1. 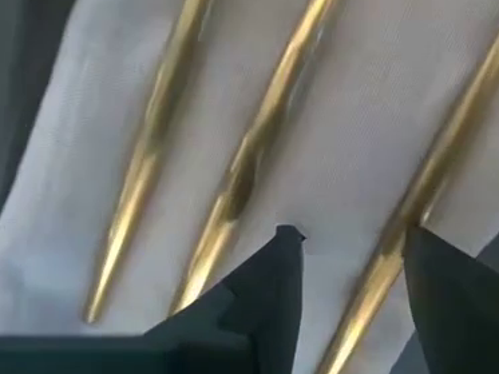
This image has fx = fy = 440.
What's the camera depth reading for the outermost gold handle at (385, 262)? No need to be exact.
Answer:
~0.11 m
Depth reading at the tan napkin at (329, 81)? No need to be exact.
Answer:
~0.10 m
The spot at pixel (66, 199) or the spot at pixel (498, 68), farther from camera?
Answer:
the spot at pixel (66, 199)
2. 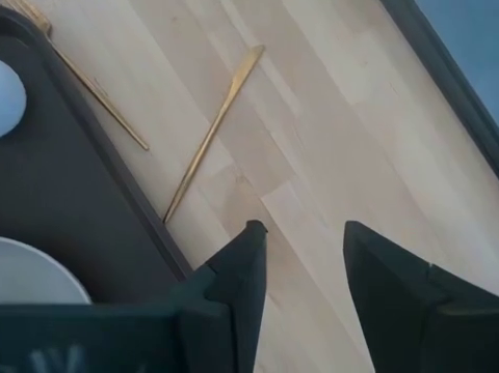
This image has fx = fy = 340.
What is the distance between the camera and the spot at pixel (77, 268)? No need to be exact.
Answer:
~0.34 m
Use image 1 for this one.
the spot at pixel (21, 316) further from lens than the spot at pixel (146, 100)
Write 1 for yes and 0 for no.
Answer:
1
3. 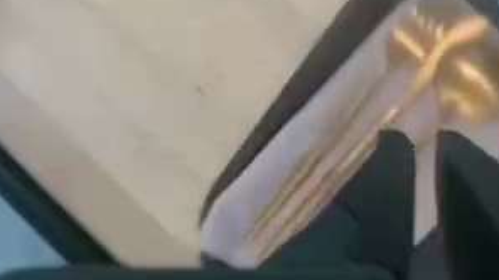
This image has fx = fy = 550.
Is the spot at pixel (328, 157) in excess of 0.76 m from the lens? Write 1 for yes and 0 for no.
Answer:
0
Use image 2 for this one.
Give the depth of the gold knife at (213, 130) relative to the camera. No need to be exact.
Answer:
~0.35 m
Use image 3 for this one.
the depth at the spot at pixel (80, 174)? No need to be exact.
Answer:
~0.45 m
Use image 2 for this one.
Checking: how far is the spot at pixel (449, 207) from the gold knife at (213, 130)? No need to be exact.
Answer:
~0.27 m
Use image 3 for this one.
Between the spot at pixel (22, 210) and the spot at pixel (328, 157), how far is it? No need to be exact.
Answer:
~0.25 m
